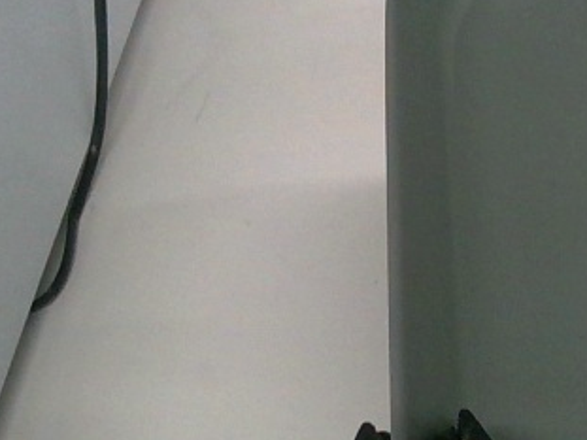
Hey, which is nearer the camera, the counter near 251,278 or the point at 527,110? point at 527,110
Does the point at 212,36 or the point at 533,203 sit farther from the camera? point at 212,36
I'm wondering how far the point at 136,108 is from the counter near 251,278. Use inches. 4.9
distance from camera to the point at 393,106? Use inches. 4.8
